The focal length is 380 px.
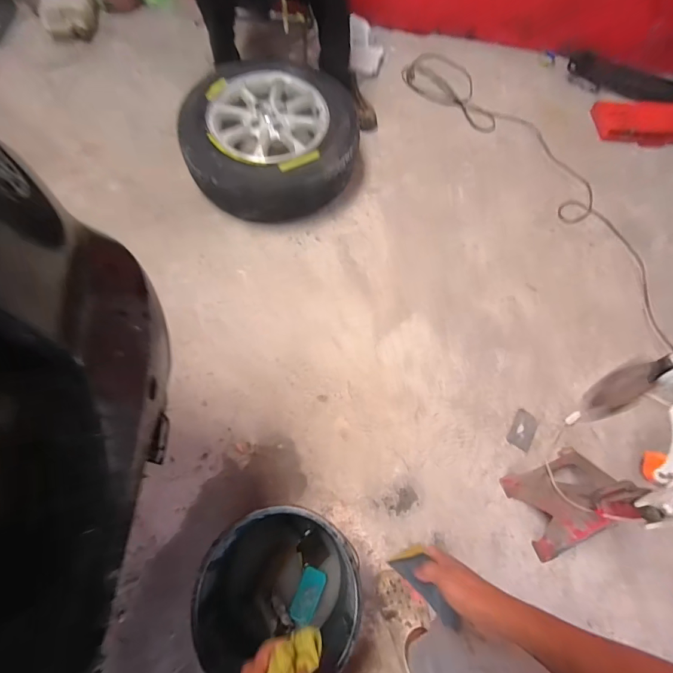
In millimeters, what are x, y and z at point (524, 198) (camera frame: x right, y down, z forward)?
(720, -528, 1468)

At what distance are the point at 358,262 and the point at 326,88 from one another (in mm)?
611

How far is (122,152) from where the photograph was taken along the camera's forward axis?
1.50m

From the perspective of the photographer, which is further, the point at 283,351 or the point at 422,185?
the point at 422,185

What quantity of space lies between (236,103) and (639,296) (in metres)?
1.57

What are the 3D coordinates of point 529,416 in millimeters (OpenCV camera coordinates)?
(588, 244, 1165)

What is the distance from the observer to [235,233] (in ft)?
4.38

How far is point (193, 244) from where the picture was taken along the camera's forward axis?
4.286 feet

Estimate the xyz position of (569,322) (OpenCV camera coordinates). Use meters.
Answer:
(0.791, -0.048, 1.302)

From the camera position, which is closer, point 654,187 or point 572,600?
point 572,600

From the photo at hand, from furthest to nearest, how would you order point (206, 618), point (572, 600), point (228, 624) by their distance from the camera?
point (572, 600) > point (228, 624) > point (206, 618)

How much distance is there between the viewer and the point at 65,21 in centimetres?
161.1

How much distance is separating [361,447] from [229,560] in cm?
44.0

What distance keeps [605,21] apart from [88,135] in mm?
2144

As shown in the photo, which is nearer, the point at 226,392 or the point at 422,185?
the point at 226,392

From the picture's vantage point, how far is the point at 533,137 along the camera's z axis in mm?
1589

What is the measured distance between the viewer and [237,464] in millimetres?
1061

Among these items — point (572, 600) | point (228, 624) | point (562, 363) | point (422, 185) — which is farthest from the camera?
point (422, 185)

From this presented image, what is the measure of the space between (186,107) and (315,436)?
1.16 meters

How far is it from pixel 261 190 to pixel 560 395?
113.2 cm

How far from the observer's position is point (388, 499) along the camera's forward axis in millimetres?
1065

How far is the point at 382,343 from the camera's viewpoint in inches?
49.02

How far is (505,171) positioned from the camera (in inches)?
59.60
